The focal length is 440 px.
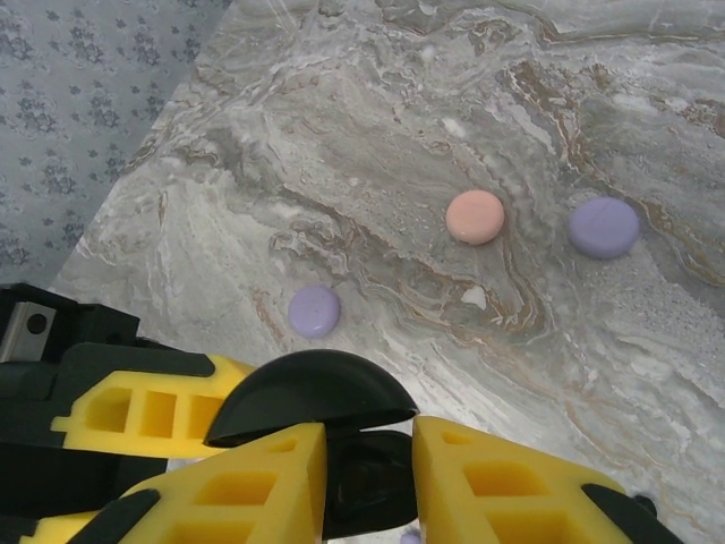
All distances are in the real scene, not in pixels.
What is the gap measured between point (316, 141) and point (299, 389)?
45.0 cm

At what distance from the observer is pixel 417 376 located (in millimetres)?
366

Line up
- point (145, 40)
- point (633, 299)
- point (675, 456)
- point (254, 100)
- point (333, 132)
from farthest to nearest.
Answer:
point (145, 40) > point (254, 100) > point (333, 132) > point (633, 299) > point (675, 456)

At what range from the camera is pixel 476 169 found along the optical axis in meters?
0.415

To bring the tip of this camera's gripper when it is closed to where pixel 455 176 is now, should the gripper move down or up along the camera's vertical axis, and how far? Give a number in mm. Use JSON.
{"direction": "up", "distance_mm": 127}

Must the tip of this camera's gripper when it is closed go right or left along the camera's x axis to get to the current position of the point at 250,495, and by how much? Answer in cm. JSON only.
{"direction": "left", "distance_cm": 2.0}

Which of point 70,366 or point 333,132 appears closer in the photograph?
point 70,366

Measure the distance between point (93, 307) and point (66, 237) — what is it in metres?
0.613

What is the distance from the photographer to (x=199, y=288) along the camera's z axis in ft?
1.597

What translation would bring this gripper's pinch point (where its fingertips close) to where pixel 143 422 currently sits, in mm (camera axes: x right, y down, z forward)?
(-55, 1, 14)

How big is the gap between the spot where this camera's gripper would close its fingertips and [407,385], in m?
0.281

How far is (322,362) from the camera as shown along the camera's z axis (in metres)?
0.094

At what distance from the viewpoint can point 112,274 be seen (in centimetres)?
54.8

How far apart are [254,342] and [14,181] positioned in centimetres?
41.9

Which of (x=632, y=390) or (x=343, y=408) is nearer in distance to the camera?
(x=343, y=408)

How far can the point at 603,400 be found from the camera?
0.312 metres

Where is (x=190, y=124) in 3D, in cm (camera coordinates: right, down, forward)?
(-23.6, -20.2, 60.0)

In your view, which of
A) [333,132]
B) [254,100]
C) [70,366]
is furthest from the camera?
[254,100]

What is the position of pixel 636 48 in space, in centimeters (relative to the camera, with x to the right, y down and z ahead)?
(24.9, -20.5, 40.1)

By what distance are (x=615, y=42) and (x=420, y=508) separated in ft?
1.552

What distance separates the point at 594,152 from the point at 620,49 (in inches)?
4.45

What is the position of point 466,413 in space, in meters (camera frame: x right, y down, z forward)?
(0.079, 0.109, 0.341)

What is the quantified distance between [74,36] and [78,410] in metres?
0.661

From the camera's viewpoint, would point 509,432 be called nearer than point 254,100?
Yes

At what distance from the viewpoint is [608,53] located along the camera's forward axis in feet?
1.341

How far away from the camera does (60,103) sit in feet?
1.930

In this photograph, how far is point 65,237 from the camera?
25.44 inches
